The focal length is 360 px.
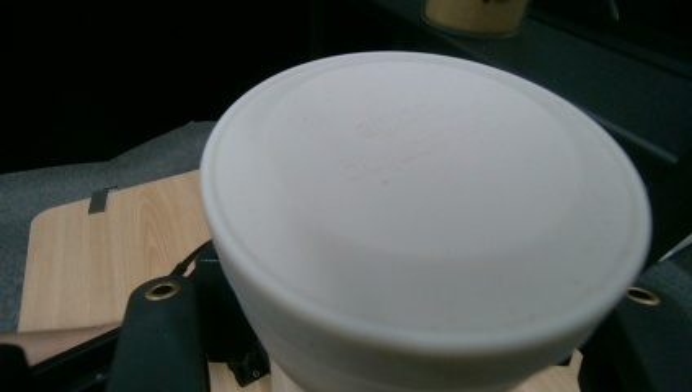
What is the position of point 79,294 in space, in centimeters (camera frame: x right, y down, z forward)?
(-27.4, 10.2, 36.2)

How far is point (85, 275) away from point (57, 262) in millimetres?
40

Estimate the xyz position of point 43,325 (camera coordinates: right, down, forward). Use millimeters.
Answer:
(-289, 124, 337)

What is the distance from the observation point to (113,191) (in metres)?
0.468

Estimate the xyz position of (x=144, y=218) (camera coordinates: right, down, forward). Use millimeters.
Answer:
(-249, 28, 438)

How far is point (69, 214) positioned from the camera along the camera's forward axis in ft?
1.430

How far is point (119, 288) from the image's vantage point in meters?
0.369

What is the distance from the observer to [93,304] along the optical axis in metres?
0.355

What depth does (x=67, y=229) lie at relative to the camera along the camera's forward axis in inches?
16.52

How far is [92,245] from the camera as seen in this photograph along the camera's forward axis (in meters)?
0.406

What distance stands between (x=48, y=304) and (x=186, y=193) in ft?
0.607

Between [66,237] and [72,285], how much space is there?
0.240ft

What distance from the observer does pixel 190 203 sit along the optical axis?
18.10 inches

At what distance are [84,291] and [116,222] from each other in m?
0.094

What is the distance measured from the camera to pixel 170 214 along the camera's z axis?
44.4cm

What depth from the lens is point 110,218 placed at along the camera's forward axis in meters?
0.436
